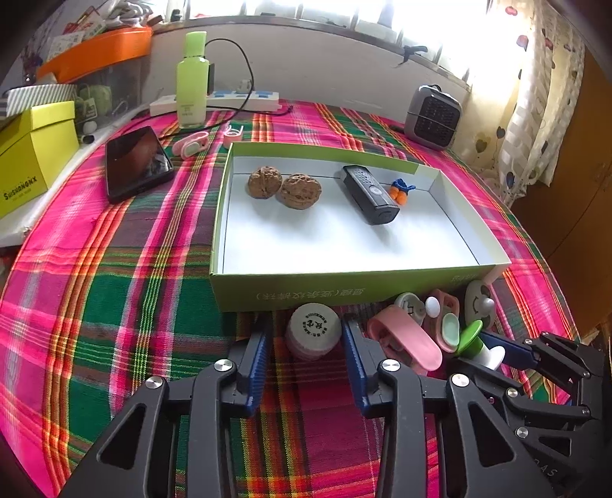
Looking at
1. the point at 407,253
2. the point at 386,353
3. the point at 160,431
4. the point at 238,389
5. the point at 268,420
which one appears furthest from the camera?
the point at 407,253

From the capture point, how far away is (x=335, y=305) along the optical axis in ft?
0.449

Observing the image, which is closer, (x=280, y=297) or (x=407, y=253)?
(x=280, y=297)

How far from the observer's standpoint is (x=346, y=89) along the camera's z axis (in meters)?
0.500

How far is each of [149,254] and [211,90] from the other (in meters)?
0.390

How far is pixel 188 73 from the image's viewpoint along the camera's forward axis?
21.4cm

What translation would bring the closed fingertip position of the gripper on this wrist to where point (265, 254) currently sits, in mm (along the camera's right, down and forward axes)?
(-27, -39, 25)

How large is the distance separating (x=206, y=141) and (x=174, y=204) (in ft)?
0.364

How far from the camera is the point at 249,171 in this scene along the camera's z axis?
0.684ft

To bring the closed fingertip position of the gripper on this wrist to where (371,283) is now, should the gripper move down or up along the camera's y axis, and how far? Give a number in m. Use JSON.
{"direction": "up", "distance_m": 0.022}

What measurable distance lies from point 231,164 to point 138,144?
0.156 meters

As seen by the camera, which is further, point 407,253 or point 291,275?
point 407,253

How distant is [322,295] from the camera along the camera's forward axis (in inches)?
4.86

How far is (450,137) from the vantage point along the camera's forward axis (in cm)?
38.6

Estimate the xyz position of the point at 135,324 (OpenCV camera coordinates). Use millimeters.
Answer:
(-100, 38, 109)

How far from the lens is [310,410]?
3.99 inches

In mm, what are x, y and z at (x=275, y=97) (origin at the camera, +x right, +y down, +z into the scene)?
(-55, -297, 355)

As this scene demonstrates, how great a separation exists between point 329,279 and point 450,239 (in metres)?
0.170

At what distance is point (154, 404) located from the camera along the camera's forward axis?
0.053 meters

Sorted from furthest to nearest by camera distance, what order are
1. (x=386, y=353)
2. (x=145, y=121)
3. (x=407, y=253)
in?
(x=145, y=121)
(x=407, y=253)
(x=386, y=353)

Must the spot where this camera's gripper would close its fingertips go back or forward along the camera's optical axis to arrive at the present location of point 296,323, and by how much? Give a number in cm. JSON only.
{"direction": "back", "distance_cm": 1.8}

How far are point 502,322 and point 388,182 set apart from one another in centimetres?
19.1

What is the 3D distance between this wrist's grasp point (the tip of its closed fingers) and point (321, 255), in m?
0.052

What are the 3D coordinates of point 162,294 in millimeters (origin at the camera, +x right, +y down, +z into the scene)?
(-88, 21, 125)

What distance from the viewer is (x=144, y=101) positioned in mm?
401

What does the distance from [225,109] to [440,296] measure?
423mm
